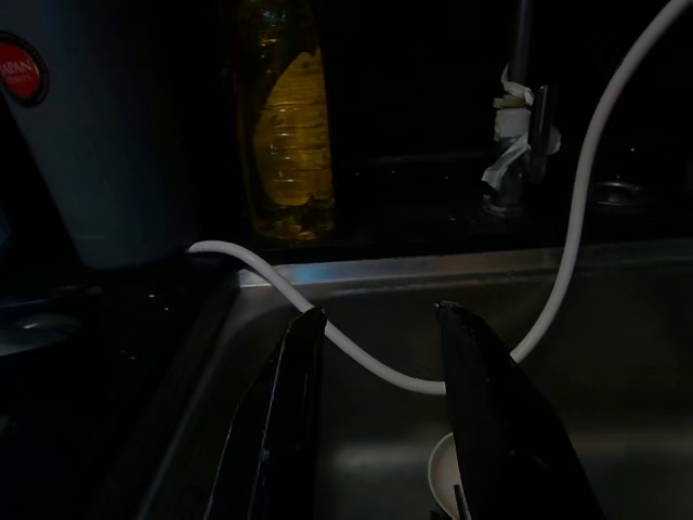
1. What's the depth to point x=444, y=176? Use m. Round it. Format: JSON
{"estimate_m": 0.45}
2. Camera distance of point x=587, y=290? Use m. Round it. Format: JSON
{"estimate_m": 0.37}
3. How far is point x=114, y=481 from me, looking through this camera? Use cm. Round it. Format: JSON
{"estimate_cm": 19}
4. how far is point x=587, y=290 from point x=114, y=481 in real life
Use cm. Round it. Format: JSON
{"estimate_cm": 37}
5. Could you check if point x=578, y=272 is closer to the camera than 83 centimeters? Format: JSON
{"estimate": true}
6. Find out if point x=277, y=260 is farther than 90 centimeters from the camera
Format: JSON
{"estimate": false}
